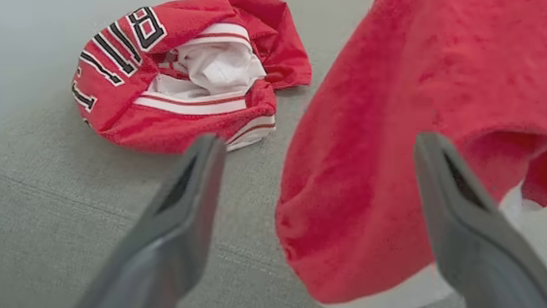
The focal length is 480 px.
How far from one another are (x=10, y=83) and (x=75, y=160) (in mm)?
395

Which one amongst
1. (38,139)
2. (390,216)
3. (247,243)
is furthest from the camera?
(38,139)

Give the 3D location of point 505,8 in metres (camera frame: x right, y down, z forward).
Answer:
(0.086, -0.053, 0.163)

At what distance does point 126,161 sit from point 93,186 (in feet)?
0.101

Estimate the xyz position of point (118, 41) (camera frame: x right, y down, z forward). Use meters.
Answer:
(-0.128, -0.094, 0.393)

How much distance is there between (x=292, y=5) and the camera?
28.33 inches

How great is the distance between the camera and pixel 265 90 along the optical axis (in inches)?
16.23

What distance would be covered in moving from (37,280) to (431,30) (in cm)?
35.6

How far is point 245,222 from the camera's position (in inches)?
14.29

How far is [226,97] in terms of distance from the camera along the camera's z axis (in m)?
0.402

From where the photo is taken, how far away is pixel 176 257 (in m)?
0.083

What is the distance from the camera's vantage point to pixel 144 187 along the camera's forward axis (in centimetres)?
38.1

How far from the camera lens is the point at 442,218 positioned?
0.288ft

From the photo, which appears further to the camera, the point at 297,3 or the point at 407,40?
the point at 297,3

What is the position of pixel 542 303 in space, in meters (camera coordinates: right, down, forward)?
(0.038, 0.021, 0.065)

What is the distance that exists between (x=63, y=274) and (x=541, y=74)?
0.359 metres

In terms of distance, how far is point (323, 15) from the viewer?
0.692 metres

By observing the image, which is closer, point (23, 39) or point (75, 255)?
point (75, 255)

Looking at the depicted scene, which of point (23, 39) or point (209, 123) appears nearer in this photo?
point (209, 123)

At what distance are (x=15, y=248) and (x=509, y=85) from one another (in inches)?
14.97

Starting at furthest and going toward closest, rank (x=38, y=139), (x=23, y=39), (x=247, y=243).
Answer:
(x=23, y=39) > (x=38, y=139) > (x=247, y=243)

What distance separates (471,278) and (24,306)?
412mm

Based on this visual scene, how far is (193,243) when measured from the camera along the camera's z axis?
88 mm
